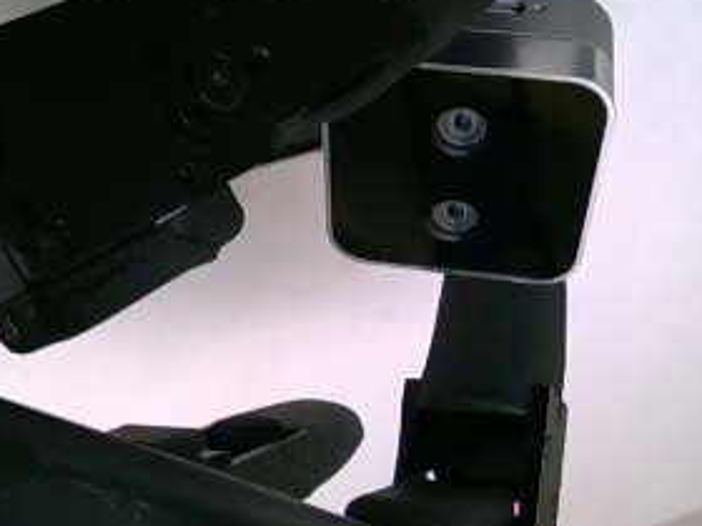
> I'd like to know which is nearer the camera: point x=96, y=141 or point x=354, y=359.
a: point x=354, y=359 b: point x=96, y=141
b: point x=96, y=141
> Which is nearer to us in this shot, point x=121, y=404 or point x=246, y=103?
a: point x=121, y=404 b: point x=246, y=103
b: point x=246, y=103
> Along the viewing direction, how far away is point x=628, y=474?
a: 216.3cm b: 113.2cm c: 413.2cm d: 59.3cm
d: 59.3cm
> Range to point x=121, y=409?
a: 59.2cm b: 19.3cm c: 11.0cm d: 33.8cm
d: 33.8cm
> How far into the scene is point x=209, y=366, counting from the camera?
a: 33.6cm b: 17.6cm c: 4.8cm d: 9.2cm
a: 33.6cm
